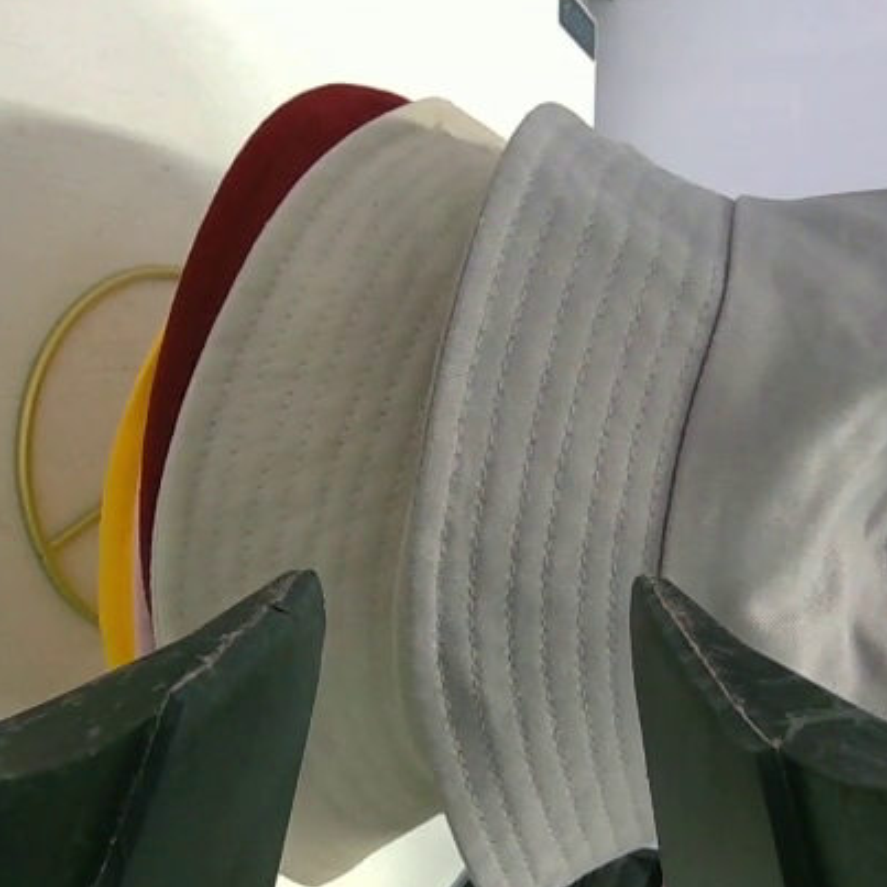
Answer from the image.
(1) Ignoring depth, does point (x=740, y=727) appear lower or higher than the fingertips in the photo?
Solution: lower
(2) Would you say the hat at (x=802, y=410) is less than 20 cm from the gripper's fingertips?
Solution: yes
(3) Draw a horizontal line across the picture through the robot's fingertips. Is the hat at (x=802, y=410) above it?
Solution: yes
